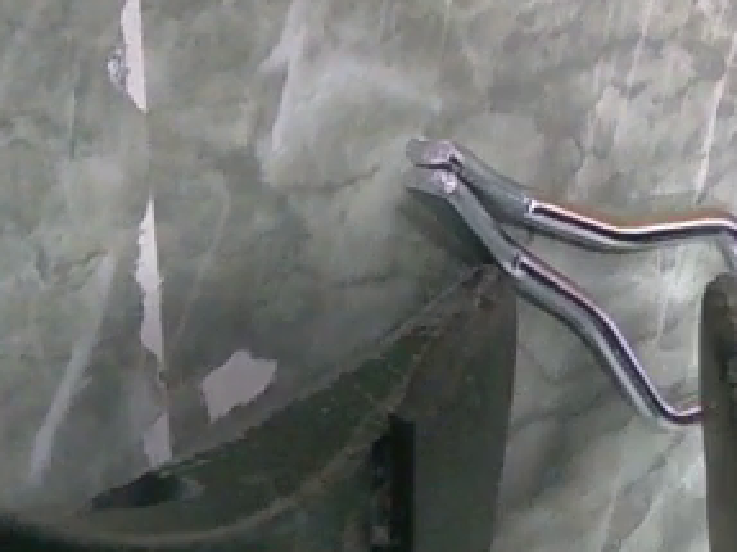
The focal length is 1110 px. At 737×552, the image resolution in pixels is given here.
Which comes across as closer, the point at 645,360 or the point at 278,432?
the point at 278,432

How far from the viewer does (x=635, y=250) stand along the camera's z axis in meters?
0.166

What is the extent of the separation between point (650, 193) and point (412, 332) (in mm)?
55

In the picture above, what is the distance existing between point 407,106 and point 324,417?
5.3cm

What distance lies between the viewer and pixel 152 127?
5.13 inches

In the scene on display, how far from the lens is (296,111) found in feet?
0.452

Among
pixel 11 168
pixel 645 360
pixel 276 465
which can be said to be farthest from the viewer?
pixel 645 360

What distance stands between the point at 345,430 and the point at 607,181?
7.5 centimetres

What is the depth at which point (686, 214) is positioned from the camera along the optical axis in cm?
17.1

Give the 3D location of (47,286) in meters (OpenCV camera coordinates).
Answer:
(-0.032, 0.001, 0.128)

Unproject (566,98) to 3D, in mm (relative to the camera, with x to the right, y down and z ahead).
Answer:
(28, -25, 157)

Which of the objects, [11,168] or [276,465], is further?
[11,168]

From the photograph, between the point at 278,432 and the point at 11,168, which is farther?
the point at 11,168

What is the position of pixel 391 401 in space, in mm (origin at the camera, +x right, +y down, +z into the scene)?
(3, 12, 110)

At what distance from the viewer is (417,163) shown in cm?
14.7

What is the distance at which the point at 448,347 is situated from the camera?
0.127 meters

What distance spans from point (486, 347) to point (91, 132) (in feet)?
0.169

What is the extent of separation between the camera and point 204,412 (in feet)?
0.450

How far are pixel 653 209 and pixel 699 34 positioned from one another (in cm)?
2.9

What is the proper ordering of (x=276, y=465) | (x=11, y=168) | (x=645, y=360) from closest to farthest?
(x=276, y=465), (x=11, y=168), (x=645, y=360)

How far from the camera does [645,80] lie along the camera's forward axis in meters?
0.164

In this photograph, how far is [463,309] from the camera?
0.137 meters

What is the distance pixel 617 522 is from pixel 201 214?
81mm
